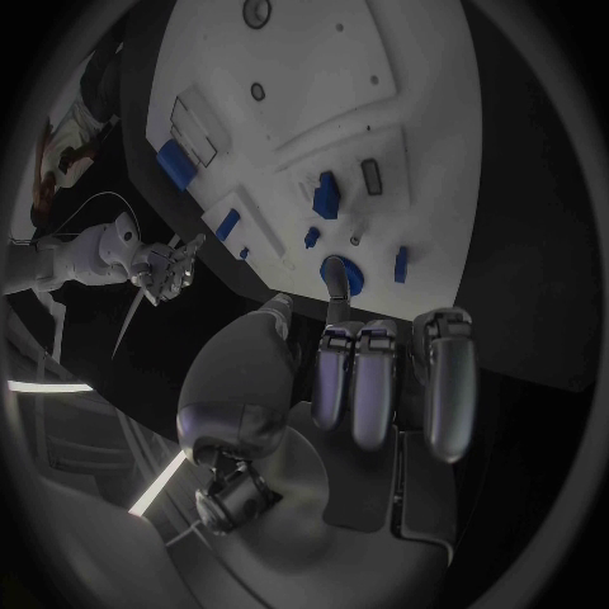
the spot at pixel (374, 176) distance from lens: 10.5 centimetres
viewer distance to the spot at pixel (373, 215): 14.0 centimetres
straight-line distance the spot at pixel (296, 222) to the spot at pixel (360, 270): 9.3 centimetres
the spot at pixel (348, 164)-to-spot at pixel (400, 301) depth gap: 10.2 centimetres
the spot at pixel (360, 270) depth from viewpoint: 20.9 centimetres
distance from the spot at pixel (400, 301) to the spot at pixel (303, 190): 16.3 centimetres
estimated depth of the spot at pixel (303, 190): 14.7 centimetres
